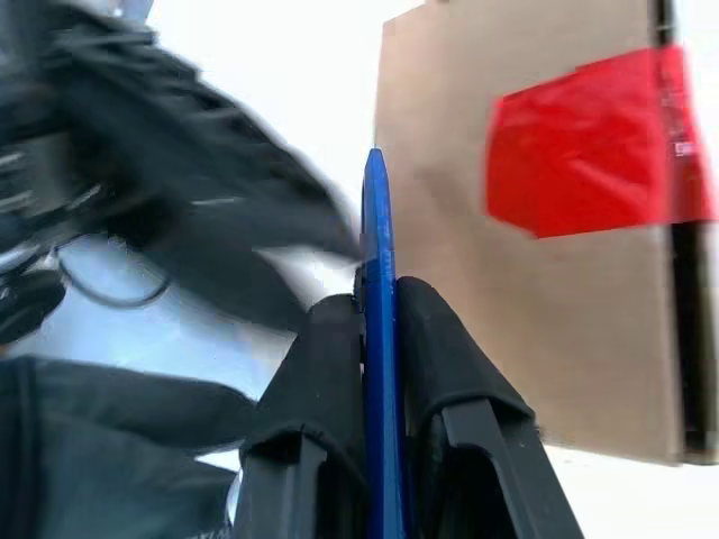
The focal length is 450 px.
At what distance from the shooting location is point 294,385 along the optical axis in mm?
61

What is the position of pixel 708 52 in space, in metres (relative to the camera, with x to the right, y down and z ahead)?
(0.080, -0.049, 0.097)

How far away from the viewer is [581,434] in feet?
0.325

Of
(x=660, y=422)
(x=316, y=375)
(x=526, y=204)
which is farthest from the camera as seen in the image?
(x=526, y=204)

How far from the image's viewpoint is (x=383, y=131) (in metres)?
0.154

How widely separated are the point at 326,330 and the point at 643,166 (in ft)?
0.274

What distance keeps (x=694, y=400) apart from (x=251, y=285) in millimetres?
96

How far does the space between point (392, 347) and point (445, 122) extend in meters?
0.092

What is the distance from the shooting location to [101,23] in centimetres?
10.2

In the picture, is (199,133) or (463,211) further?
(463,211)

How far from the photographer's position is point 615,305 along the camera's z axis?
9.9 cm

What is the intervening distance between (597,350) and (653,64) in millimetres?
69

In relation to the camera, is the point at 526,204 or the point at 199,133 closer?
the point at 199,133

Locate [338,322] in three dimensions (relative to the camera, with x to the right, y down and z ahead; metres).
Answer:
(-0.002, 0.009, 0.077)

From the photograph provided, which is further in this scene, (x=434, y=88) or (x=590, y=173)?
(x=434, y=88)

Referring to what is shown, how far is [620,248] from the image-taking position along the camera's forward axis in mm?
100

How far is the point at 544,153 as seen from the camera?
11.6cm

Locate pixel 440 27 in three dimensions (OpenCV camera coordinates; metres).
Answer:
(0.031, -0.082, 0.148)

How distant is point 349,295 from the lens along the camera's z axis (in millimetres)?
91

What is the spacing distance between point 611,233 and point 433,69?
0.266ft

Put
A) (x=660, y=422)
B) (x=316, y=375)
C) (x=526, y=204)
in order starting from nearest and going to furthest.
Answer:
(x=316, y=375), (x=660, y=422), (x=526, y=204)

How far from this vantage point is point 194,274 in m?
0.102

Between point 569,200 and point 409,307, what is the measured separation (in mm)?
59
